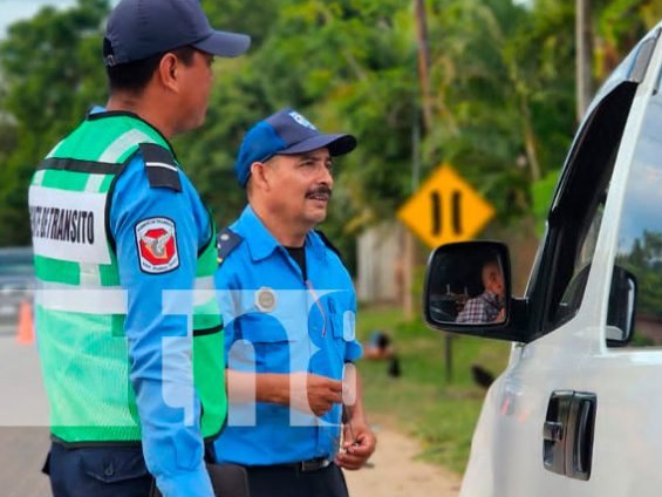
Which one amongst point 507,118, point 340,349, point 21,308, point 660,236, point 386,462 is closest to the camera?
point 660,236

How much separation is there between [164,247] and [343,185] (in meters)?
27.3

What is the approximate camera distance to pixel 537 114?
21904 millimetres

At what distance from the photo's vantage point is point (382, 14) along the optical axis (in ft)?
95.7

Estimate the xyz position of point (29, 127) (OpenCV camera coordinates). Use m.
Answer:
(-12.53, -5.05, 64.87)

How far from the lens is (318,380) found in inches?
167

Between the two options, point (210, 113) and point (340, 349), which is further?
point (210, 113)

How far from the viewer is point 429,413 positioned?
1519 centimetres

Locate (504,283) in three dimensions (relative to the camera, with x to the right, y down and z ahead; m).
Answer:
(0.41, 0.08, 3.64)

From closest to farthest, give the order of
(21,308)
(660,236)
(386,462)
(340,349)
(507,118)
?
1. (660,236)
2. (340,349)
3. (386,462)
4. (507,118)
5. (21,308)

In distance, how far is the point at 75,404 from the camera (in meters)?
3.19

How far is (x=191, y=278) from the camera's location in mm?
3102

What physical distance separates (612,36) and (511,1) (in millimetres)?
5109

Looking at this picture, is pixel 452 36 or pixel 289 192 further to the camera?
pixel 452 36

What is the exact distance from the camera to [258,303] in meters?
4.33

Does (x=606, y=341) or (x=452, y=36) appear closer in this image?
(x=606, y=341)

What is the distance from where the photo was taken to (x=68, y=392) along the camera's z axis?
3.21 m

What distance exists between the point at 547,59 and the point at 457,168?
2810 mm

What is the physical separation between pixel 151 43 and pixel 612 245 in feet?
3.44

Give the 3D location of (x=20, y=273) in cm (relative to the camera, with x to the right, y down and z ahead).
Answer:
(-604, 49, 3035)

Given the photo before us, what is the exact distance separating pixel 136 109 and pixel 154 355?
57 cm

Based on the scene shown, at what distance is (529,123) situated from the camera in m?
22.1

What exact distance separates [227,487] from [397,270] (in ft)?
124
